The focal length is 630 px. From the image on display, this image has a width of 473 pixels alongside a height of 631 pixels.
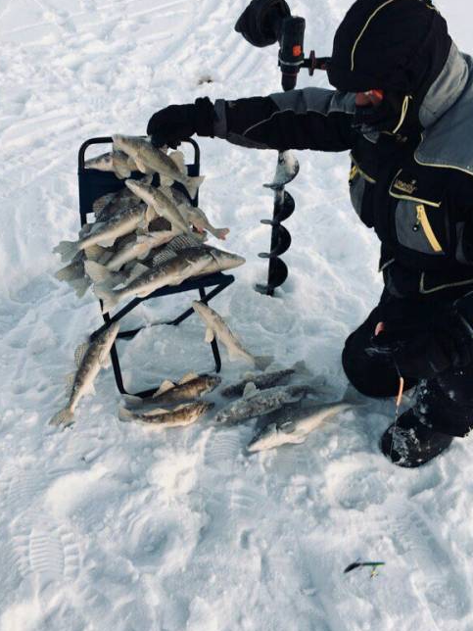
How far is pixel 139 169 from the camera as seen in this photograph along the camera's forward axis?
11.0 ft

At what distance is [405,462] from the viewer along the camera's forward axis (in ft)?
10.3

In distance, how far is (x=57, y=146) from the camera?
5648 millimetres

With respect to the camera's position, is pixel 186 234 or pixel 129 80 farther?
pixel 129 80

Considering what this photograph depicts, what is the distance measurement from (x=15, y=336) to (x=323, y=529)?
2172mm

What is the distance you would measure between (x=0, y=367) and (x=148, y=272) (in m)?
1.16

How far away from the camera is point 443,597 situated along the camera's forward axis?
263 centimetres

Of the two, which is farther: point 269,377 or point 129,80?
point 129,80

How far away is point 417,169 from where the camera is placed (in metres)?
2.74

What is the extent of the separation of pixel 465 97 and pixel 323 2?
22.7 feet

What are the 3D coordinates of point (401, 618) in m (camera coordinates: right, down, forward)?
(0.65, 1.19, 2.54)

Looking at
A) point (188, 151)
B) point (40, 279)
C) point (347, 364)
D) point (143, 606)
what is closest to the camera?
point (143, 606)

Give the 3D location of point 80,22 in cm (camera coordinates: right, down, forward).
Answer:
(-203, -382, 800)

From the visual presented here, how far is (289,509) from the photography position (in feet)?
9.56

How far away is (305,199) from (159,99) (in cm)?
222

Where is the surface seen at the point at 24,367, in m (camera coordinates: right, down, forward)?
(-1.22, 0.30, 3.61)

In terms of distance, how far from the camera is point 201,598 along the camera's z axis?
2.55 m

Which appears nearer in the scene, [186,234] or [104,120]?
[186,234]

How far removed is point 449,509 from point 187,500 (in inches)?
47.6

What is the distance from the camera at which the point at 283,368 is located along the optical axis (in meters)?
3.63

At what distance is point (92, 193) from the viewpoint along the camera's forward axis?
140 inches

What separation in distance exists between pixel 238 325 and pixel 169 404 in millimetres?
879

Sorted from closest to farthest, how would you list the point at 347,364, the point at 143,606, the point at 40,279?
the point at 143,606 → the point at 347,364 → the point at 40,279
